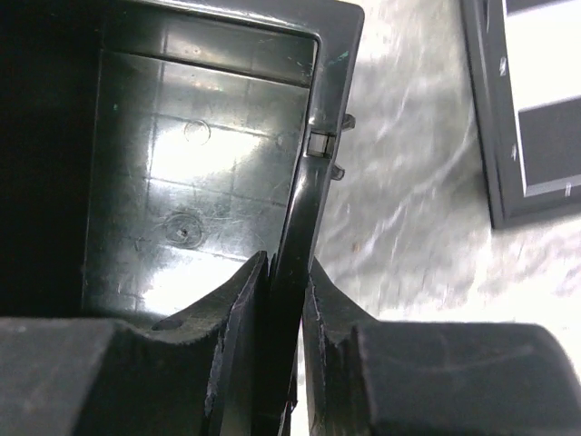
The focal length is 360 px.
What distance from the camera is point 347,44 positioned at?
0.106 meters

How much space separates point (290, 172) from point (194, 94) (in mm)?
55

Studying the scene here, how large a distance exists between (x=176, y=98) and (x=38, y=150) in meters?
0.058

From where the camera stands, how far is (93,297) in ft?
0.574

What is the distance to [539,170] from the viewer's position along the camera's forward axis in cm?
14.9

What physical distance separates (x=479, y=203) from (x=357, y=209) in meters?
0.060

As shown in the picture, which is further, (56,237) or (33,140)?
(56,237)

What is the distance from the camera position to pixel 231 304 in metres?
0.091

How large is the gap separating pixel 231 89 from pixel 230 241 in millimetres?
71

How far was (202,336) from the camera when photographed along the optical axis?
63 millimetres

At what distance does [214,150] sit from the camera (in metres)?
0.166

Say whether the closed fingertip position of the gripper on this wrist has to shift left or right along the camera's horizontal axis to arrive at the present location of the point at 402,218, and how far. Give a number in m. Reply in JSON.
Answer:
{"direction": "right", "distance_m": 0.057}

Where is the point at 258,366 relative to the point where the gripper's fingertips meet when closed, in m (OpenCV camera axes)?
(-0.008, 0.034, -0.026)

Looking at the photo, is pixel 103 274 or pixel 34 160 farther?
pixel 103 274

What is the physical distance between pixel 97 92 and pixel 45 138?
0.032m

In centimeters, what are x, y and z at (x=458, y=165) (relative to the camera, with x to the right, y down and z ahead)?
(7.7, -2.4, 16.9)

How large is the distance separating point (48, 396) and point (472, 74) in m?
0.164

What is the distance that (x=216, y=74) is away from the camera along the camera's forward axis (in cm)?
15.7

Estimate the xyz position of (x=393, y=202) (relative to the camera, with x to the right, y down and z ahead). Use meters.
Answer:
(0.047, -0.007, 0.173)

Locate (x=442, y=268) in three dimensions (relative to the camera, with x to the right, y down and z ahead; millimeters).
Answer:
(73, 26, 180)

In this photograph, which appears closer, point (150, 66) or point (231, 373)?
point (231, 373)

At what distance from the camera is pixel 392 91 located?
163 mm

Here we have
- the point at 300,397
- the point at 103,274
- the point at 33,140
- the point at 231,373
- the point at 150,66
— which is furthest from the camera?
the point at 300,397

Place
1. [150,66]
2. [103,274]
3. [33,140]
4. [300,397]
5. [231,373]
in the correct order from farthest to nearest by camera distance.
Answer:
[300,397] > [103,274] > [150,66] > [33,140] > [231,373]

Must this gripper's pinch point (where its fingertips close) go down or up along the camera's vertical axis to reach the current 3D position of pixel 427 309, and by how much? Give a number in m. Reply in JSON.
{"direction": "down", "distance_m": 0.030}

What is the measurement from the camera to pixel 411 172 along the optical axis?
0.559 ft

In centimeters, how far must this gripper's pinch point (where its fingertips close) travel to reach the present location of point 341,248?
4.1
